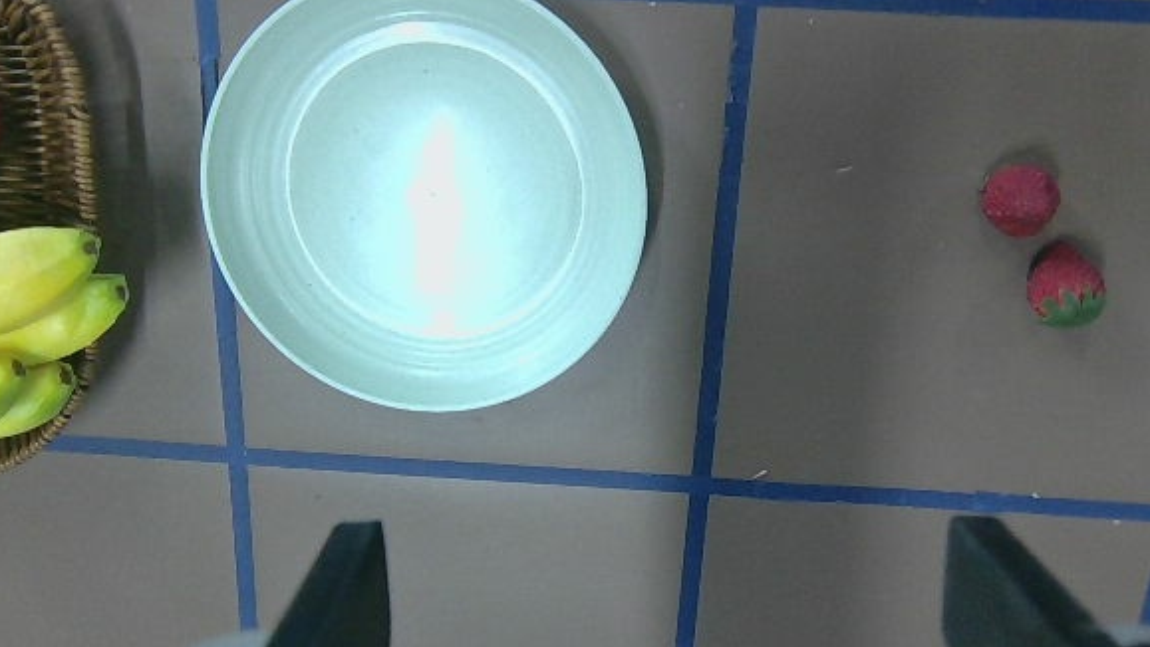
Q1. how wide the red berry at pixel 1021,197 is?
A1. approx. 30mm

Q2. The plate at pixel 426,195 — depth?
A2. approx. 430mm

